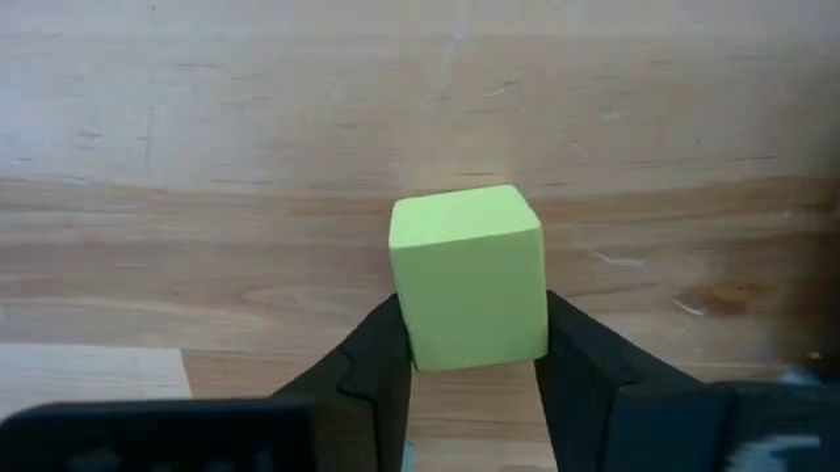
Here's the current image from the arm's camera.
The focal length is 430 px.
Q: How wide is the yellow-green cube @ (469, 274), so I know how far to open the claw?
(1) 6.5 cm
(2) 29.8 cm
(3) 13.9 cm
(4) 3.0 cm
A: (4) 3.0 cm
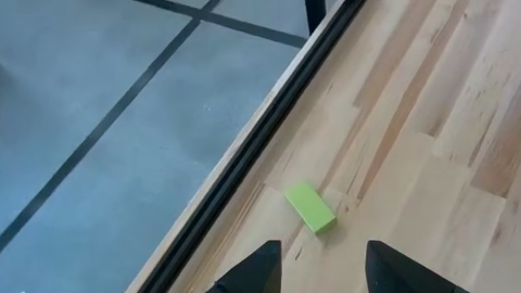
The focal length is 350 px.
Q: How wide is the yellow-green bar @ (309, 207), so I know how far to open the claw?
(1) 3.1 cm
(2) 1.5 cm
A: (1) 3.1 cm
